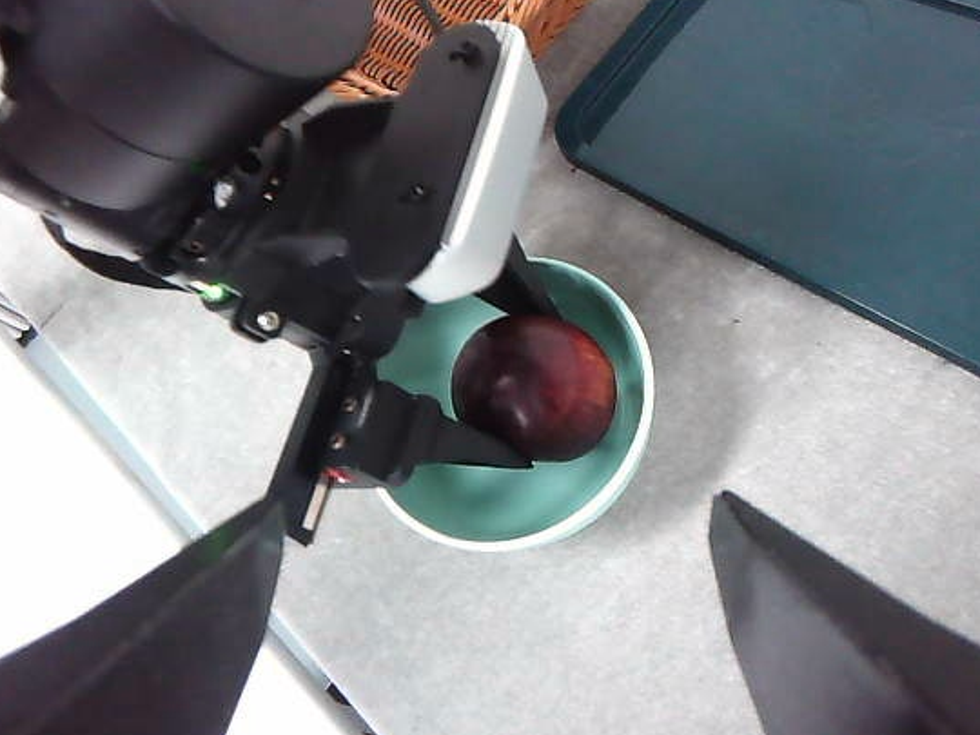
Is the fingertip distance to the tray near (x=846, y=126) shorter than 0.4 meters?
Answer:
Yes
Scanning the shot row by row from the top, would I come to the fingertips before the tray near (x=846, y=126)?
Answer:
No
